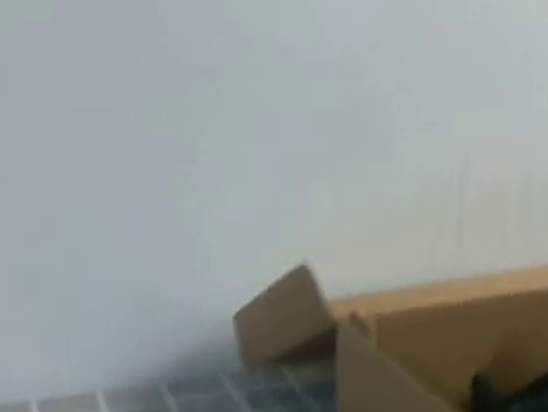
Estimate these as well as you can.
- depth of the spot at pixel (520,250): 34.8 inches
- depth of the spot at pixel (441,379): 24.7 inches
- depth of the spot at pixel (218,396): 31.5 inches
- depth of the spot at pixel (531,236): 34.8 inches
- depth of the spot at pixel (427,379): 24.6 inches
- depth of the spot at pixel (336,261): 32.9 inches
